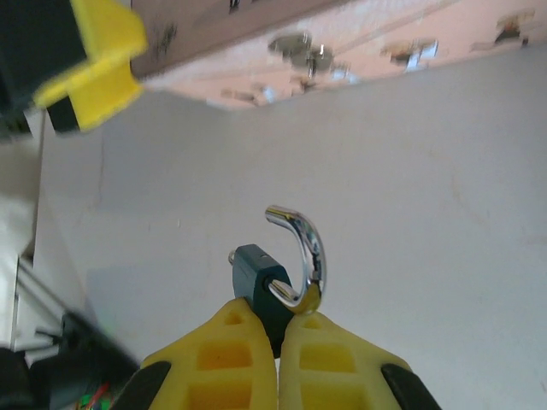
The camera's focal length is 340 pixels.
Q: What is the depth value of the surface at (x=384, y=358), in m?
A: 0.065
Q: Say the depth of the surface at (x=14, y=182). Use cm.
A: 55.4
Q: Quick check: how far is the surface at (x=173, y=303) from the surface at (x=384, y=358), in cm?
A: 29.6
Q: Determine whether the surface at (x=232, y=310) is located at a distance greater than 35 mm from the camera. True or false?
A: True.
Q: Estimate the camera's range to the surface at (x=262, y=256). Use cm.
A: 9.5
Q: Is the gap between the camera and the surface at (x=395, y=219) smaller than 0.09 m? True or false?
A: False.
